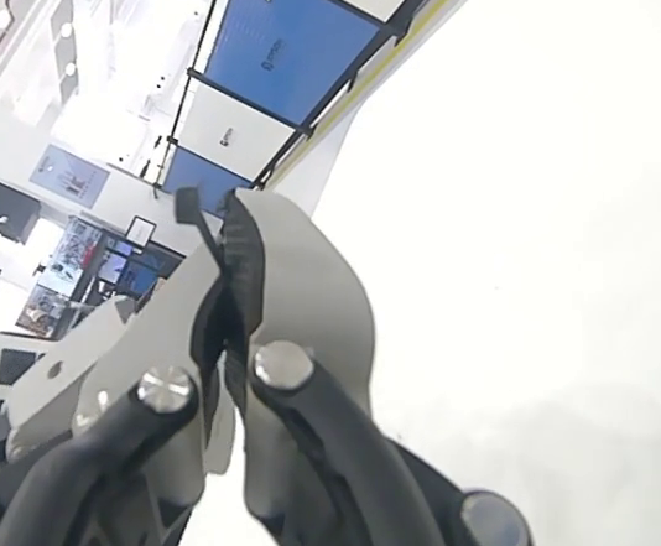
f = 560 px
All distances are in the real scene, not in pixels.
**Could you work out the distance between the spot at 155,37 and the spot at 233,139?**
~2.77 metres

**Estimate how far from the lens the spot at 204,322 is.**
~0.10 metres

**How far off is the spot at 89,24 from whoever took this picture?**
~4.90 metres

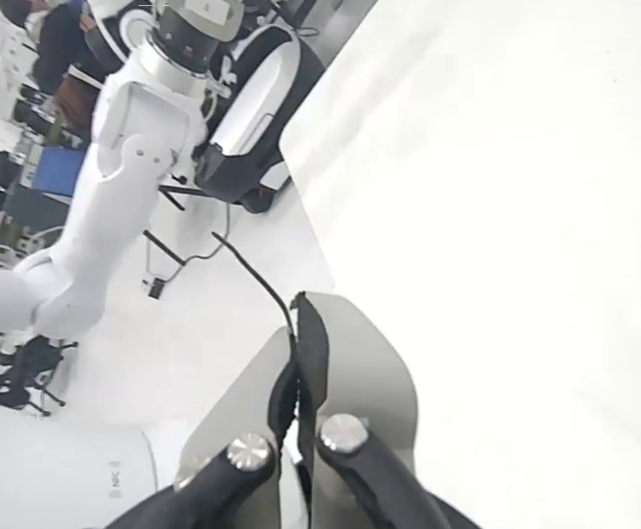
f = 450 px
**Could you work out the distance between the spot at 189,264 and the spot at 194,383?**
~0.71 metres

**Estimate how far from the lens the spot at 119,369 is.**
~2.48 metres

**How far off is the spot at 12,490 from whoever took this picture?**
~0.34 metres

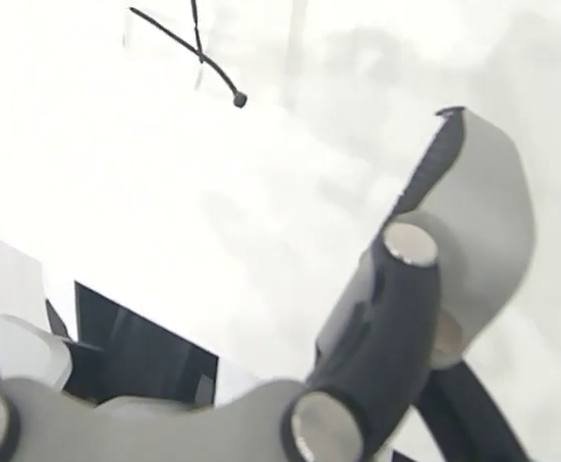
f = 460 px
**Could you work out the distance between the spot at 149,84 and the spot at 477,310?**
~0.19 metres

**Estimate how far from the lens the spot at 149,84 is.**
~0.22 metres

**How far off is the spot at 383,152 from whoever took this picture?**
~0.19 metres

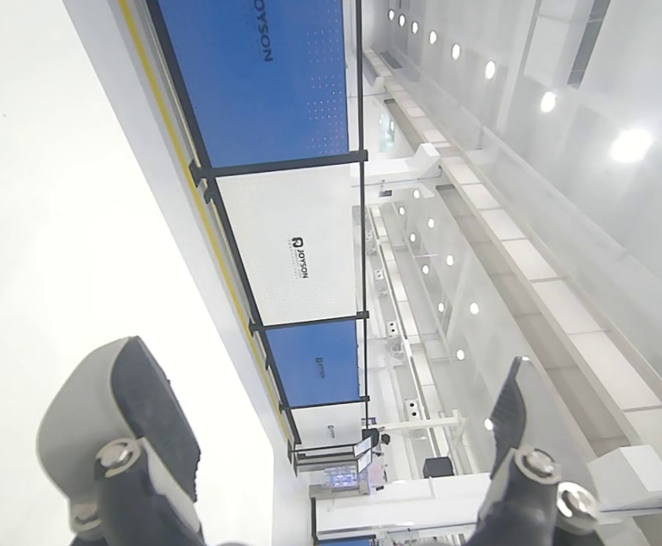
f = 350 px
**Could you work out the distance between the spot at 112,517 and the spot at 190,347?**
~0.44 metres

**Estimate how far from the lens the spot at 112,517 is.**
~0.06 metres

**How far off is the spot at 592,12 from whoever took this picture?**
~3.86 metres

